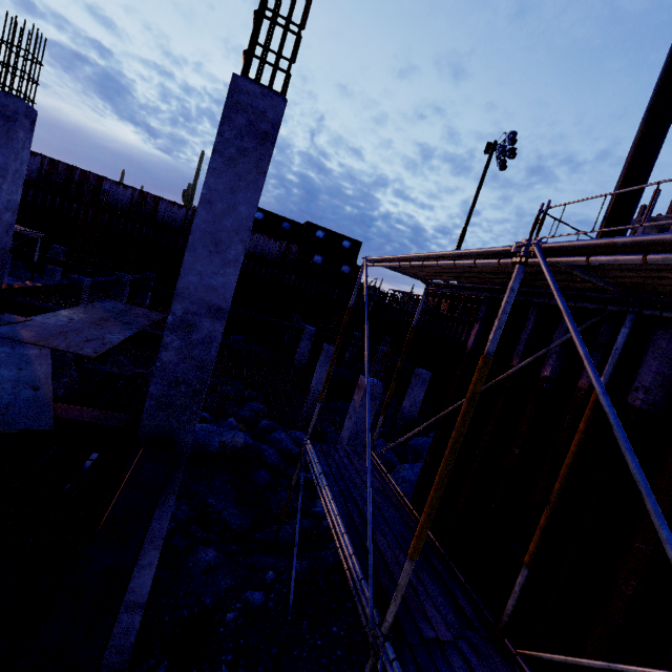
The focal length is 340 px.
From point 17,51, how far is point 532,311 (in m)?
11.3

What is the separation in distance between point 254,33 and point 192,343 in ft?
11.2

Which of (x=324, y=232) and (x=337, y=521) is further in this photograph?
(x=324, y=232)

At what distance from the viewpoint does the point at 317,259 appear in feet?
102

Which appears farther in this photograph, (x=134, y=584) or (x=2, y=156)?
(x=2, y=156)

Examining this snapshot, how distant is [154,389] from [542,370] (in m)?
4.75

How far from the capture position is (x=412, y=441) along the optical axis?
14.7 meters

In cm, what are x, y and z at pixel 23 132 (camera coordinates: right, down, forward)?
(-669, -435, 720)

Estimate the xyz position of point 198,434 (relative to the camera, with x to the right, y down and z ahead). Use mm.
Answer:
(-4075, 2920, 9992)

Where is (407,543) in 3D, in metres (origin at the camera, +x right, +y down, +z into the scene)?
(1.03, 2.98, 4.83)

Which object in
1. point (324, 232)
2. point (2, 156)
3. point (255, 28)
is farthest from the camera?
point (324, 232)

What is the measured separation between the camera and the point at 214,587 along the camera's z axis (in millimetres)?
5977

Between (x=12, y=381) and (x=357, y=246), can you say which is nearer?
(x=12, y=381)

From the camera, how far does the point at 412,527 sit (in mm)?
5230

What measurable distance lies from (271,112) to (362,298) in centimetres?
2710

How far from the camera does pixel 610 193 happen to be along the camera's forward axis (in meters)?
4.40

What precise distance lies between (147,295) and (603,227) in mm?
23196

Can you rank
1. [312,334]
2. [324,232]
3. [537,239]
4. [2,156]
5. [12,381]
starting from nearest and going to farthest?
[537,239] → [12,381] → [2,156] → [312,334] → [324,232]

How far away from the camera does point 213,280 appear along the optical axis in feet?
12.7

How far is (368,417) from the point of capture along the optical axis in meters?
4.68

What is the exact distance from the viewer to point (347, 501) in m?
5.38

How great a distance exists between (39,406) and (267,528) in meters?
6.26

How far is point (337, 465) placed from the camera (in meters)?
6.50
